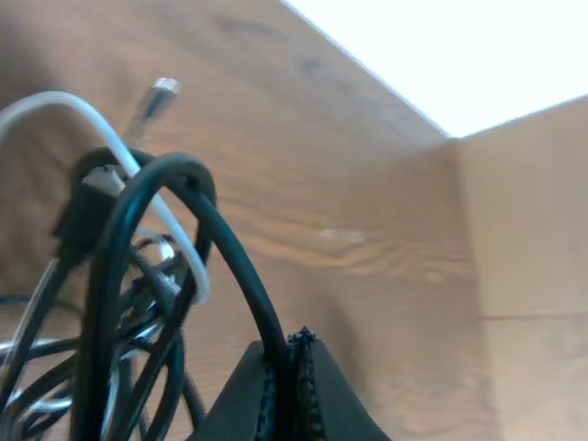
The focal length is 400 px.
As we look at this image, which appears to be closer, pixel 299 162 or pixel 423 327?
pixel 299 162

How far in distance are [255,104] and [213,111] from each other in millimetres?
64

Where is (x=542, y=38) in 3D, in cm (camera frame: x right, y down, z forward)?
(39.5, -28.9, 63.6)

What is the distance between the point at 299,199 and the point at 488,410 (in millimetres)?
620

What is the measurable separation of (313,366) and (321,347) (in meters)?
0.011

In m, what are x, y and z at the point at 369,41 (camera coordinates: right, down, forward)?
(0.116, -0.273, 0.611)

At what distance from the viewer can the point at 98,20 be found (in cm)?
30.6

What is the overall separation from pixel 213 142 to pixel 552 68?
0.664 metres

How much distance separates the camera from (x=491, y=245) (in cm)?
85.5

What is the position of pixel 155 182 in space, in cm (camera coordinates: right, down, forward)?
(-2.8, -0.8, 8.0)

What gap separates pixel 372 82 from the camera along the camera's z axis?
0.667m

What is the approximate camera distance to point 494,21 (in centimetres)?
59.2

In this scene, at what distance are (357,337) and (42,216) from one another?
0.361 meters

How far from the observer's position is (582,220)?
75.7 cm

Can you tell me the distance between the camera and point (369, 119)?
0.631 m

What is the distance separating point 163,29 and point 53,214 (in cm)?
19.7

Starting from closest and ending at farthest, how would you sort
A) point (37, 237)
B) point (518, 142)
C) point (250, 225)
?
point (37, 237), point (250, 225), point (518, 142)

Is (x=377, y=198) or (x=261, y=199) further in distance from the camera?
(x=377, y=198)

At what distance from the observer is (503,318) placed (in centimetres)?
82.0

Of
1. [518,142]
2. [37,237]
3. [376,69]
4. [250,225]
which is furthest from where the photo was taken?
[518,142]

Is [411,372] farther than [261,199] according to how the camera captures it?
Yes

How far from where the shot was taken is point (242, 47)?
430mm

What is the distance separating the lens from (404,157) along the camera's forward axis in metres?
0.702
